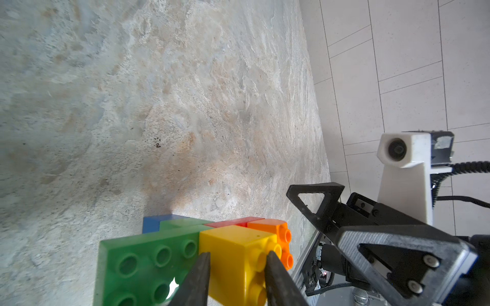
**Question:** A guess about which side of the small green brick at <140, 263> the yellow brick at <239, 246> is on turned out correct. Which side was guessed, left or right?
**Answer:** Right

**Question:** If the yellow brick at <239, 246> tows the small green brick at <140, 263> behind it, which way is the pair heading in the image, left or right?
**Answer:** Right

